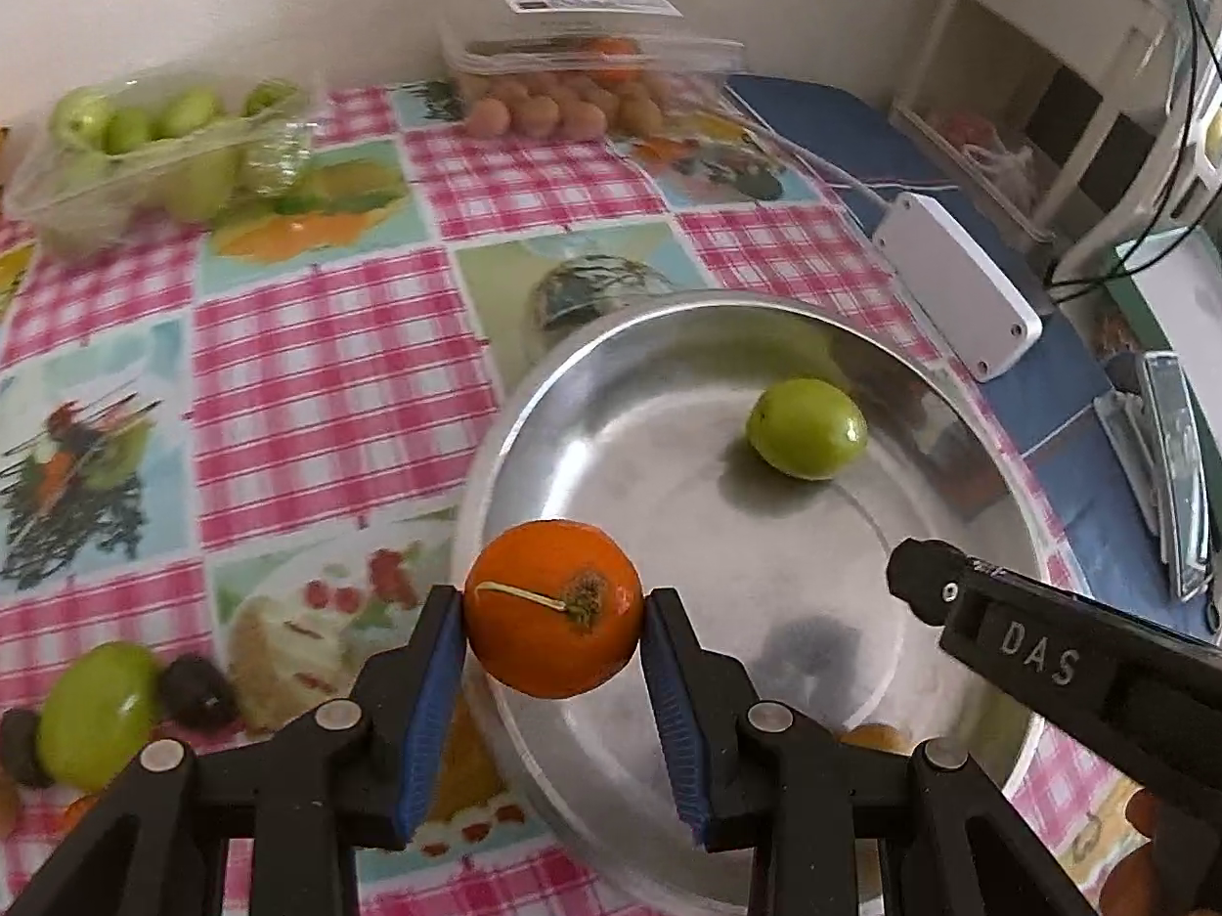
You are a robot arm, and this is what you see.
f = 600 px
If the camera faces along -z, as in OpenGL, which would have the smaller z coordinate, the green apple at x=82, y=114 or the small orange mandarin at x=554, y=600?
The green apple
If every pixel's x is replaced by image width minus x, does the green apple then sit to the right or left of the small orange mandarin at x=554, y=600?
Right
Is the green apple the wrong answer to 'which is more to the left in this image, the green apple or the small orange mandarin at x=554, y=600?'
No
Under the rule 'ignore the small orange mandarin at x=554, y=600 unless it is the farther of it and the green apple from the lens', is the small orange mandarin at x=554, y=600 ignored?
Yes
